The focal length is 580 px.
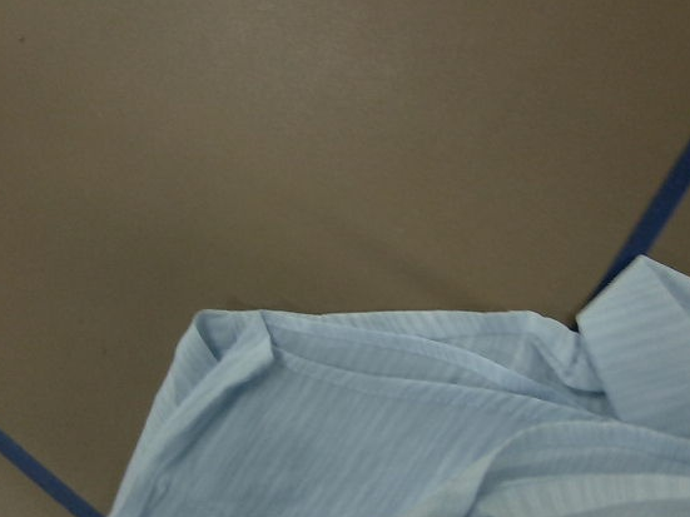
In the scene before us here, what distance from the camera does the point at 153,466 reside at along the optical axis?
0.942 ft

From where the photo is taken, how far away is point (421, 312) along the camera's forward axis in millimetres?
260

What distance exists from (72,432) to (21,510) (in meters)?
0.05

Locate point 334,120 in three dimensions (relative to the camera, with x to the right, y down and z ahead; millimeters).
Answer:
(-5, -66, 275)

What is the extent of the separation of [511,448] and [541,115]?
14.1cm

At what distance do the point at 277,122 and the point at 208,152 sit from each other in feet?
0.13

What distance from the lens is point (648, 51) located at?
246 millimetres

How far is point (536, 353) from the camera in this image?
0.809 feet

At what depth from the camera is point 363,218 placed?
27.0 cm

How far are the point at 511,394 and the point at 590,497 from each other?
48 millimetres

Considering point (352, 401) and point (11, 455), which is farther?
point (11, 455)

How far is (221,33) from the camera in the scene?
0.29m

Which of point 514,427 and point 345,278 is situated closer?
point 514,427

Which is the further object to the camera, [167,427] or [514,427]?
[167,427]

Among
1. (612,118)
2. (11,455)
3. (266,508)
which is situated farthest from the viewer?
(11,455)

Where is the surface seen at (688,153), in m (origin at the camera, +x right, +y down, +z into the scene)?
(0.144, -0.044, 0.241)

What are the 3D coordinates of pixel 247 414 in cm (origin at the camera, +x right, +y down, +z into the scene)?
(-4.6, 7.4, 27.7)

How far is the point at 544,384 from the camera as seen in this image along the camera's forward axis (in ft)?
0.81

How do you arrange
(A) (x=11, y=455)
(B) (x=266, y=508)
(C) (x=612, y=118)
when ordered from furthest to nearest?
(A) (x=11, y=455), (B) (x=266, y=508), (C) (x=612, y=118)

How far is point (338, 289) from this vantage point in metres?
0.27

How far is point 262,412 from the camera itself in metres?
0.28

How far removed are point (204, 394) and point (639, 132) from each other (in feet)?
0.76

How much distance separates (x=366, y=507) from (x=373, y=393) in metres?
0.05
